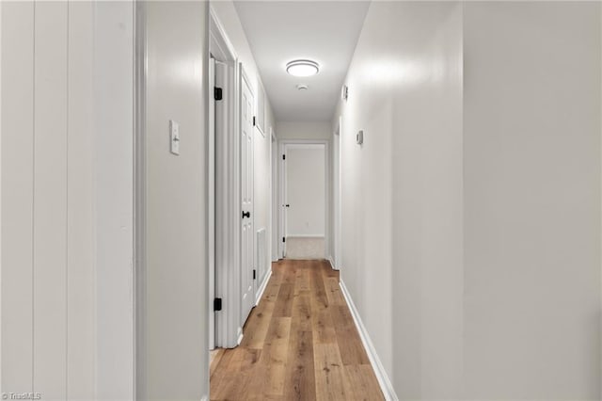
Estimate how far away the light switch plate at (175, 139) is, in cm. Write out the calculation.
Edges: (174, 120), (175, 155)
Real span ≈ 12.7 cm
Span in pixels = sqrt((175 - 174)^2 + (155 - 120)^2) = 35 px
Focal length ≈ 350 px
Distance = focal length * real span / span in pixels = 350 * 12.7 / 35 = 127.0 cm
